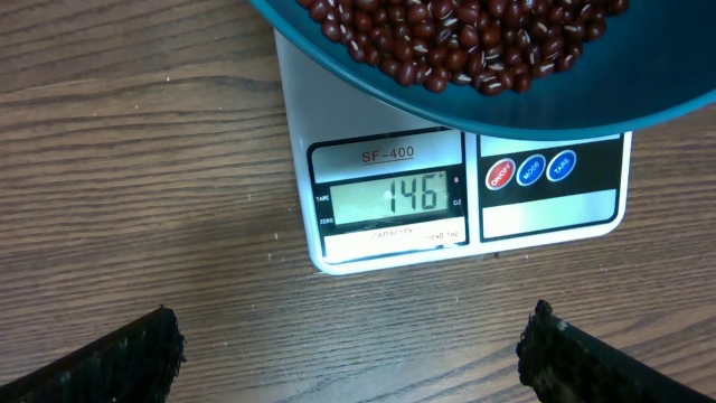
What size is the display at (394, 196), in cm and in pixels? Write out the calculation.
Real size ≈ 5.2 cm
Edges: (332, 205), (447, 190)
Size in pixels = √((447 − 332)² + (205 − 190)²) = 116 px
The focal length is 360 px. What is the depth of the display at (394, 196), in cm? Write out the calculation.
Distance = focal length × real size / size in pixels = 360 × 5.2 / 116 = 16.1 cm
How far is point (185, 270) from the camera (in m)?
0.178
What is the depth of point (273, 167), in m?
0.174
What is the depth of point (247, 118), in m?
0.170
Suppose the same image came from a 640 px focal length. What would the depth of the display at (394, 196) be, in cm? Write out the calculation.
Distance = focal length × real size / size in pixels = 640 × 5.2 / 116 = 28.7 cm
